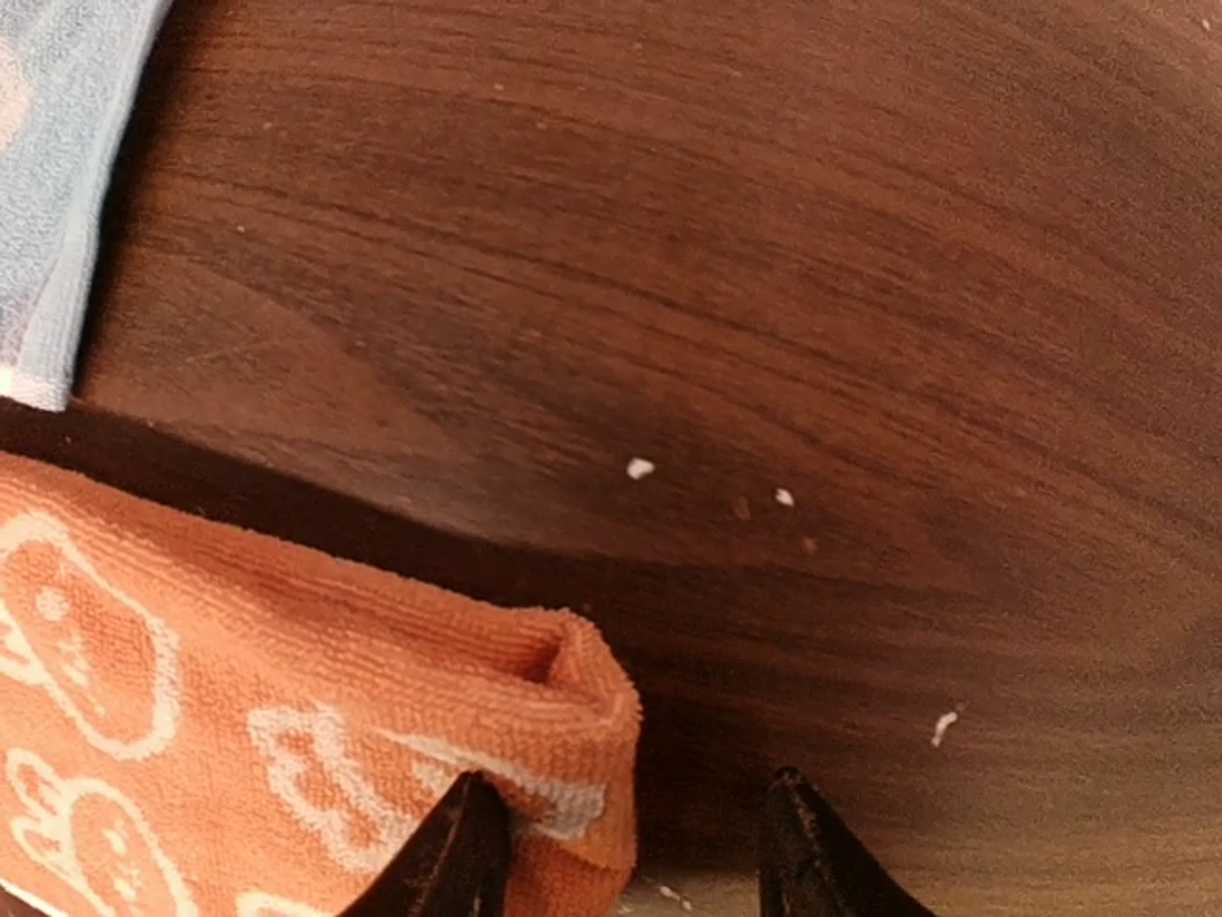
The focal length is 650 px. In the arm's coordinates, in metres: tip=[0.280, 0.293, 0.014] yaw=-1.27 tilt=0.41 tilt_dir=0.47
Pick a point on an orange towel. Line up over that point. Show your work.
Orange towel: at (239, 711)
Spot straight below the gripper: (631, 801)
Error right in the image ≈ -0.061 m
Error up in the image ≈ 0.016 m
Image right, in the arm's axes = (cos(yaw), sin(yaw)) = (cos(-1.27), sin(-1.27)) = (0.296, -0.955)
Image up, in the arm's axes = (-sin(yaw), cos(yaw)) = (0.955, 0.296)
Move = error right × image right + error up × image up = -0.061 × (0.296, -0.955) + 0.016 × (0.955, 0.296) = (-0.003, 0.063) m
Goal = tip + move = (0.280, 0.293) + (-0.003, 0.063) = (0.277, 0.356) m
Distance to move = √((-0.003)² + 0.063²) = 0.063 m
Lined up before the move (within 0.02 m)? 0.063 ≥ 0.02, so no
